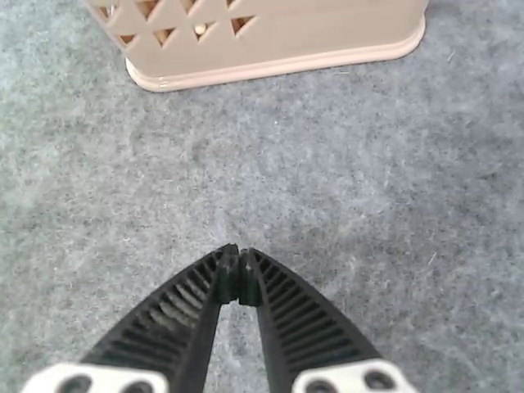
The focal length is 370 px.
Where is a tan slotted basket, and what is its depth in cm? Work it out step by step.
Pixel: (178, 44)
Opposite edges: (119, 45), (416, 45)
Apparent size = 416 - 119 = 297 px
Real size ~ 13.5 cm
Depth = focal length * real size / apparent size = 370 * 13.5 / 297 = 16.8 cm
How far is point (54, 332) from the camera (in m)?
0.156
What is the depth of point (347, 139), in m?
0.169
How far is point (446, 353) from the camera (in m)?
0.141
